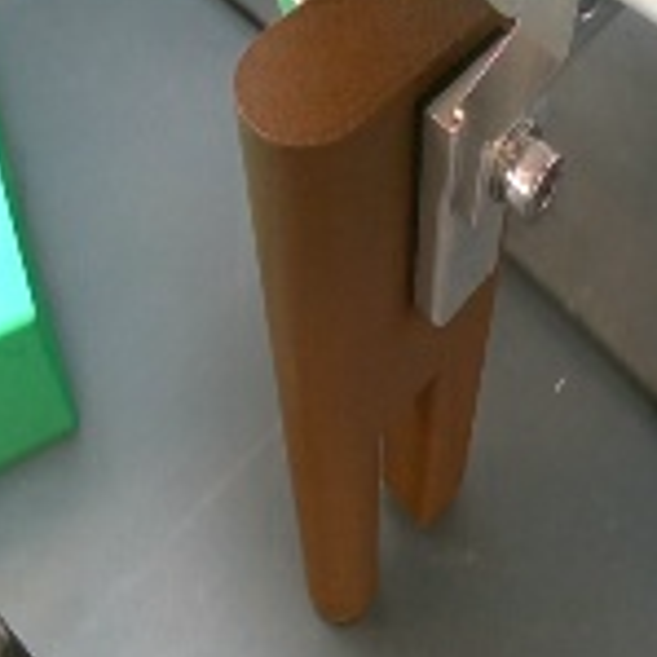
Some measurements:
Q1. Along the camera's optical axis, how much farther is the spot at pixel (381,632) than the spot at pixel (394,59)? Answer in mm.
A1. 113 millimeters

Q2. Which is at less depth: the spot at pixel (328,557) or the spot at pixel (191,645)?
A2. The spot at pixel (328,557)

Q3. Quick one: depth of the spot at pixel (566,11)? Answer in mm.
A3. 102 millimeters

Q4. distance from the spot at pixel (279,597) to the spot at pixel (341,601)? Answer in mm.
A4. 31 millimeters

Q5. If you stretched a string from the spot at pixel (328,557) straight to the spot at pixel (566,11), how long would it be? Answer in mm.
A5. 120 millimeters

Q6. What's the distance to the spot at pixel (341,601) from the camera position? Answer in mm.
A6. 208 millimeters

